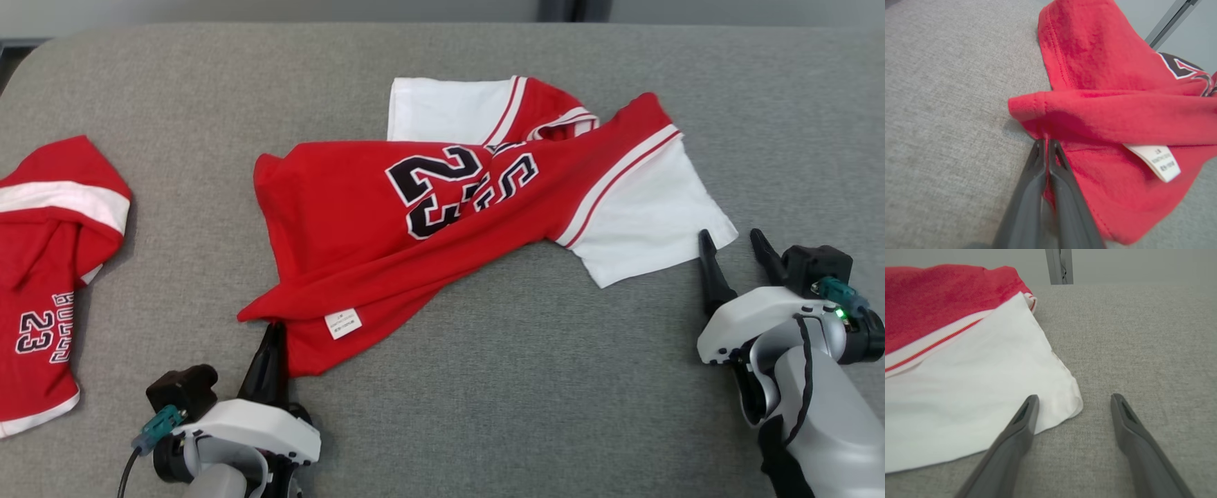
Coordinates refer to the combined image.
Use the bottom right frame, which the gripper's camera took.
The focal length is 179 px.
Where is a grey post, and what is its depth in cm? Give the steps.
Location: (1058, 260)
Edge pixels: (1047, 262), (1071, 260)
Size in pixels = sqrt((1071 - 1047)^2 + (262 - 260)^2) = 24 px
Real size ≈ 6.2 cm
Distance from the camera = focal length * real size / size in pixels = 179 * 6.2 / 24 = 46.2 cm
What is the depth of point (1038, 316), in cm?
17.2
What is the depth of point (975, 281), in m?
0.137
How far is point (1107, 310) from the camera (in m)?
0.177
